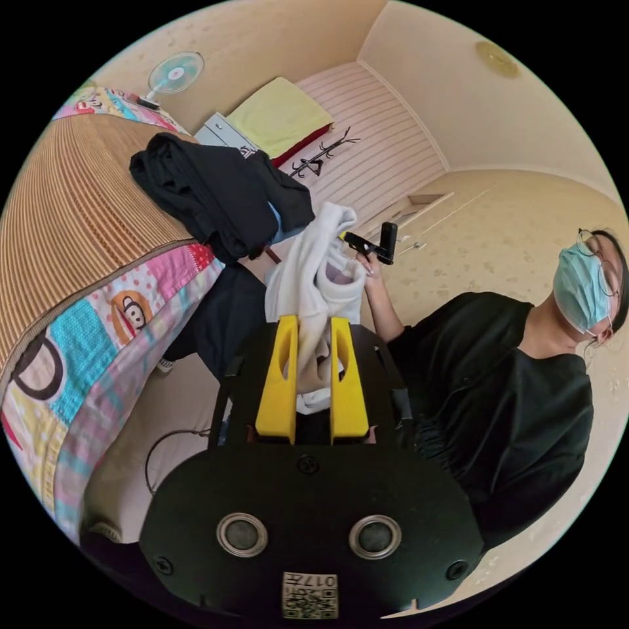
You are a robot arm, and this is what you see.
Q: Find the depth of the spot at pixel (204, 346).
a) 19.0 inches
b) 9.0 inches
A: a)
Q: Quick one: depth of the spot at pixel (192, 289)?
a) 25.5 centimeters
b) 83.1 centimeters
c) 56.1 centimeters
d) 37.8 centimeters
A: d)
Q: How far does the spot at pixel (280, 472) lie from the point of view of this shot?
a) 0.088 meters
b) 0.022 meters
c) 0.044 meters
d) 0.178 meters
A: c)
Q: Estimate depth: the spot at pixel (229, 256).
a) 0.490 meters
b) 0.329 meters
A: a)
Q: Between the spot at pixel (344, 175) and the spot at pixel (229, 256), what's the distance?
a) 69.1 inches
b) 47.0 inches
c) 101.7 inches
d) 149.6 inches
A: c)
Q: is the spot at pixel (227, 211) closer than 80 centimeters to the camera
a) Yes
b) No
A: a)
